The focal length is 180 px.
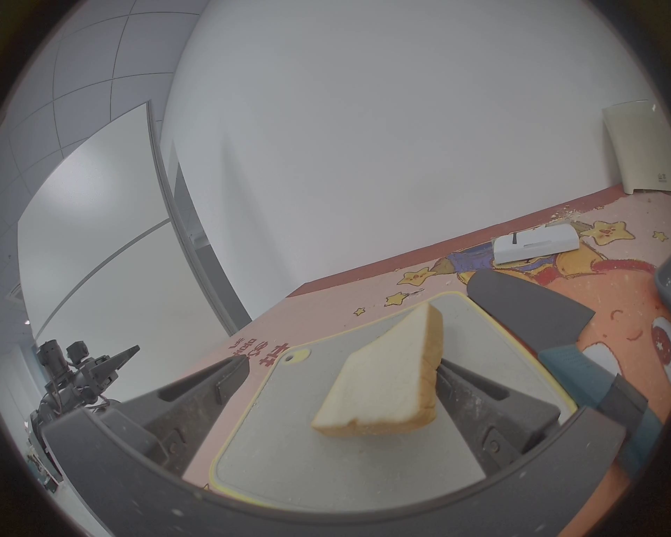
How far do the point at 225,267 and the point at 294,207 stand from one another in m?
0.926

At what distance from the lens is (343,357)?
18.7cm

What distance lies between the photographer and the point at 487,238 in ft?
0.898

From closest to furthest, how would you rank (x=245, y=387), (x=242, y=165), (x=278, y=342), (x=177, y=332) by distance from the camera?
(x=245, y=387)
(x=278, y=342)
(x=177, y=332)
(x=242, y=165)

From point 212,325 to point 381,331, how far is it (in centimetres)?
51.9

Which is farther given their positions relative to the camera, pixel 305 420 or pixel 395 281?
pixel 395 281

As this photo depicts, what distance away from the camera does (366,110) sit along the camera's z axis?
35.5 centimetres

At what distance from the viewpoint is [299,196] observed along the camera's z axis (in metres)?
0.578

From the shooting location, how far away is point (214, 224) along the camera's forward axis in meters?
1.063

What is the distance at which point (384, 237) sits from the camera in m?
0.476

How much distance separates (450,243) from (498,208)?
0.136 metres

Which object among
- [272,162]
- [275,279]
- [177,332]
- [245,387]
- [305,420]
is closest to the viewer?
[305,420]

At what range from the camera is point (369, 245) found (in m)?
0.512

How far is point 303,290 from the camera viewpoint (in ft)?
2.035

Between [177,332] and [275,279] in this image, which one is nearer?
[177,332]

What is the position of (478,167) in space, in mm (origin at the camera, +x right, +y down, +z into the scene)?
(297, -209, 286)

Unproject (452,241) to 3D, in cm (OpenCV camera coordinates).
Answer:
(26.3, -6.1, 36.3)

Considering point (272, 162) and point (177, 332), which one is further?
point (272, 162)

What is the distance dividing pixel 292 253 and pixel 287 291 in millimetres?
221

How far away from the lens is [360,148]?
1.337 ft

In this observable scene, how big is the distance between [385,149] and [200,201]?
1294 millimetres

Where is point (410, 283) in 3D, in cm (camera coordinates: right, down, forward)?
(12.3, 2.5, 28.5)

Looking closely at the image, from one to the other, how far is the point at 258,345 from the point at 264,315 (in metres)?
0.226
